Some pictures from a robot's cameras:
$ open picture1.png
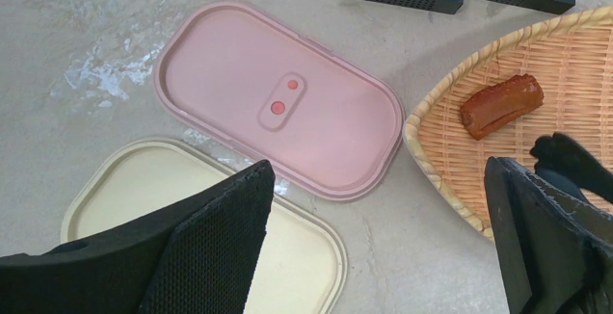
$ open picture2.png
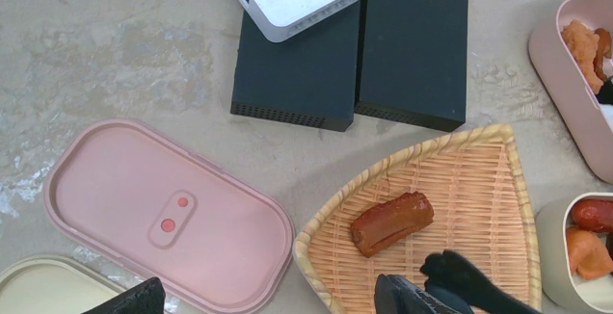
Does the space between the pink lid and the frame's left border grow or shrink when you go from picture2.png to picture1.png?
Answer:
Grow.
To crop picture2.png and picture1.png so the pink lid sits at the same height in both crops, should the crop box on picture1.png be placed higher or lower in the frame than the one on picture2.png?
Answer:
Higher.
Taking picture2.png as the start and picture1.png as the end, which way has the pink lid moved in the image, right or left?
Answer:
Right.
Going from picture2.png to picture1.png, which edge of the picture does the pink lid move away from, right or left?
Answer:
Left.
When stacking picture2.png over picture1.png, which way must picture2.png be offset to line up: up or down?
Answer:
Up.
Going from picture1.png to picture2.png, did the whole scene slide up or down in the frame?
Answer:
Down.
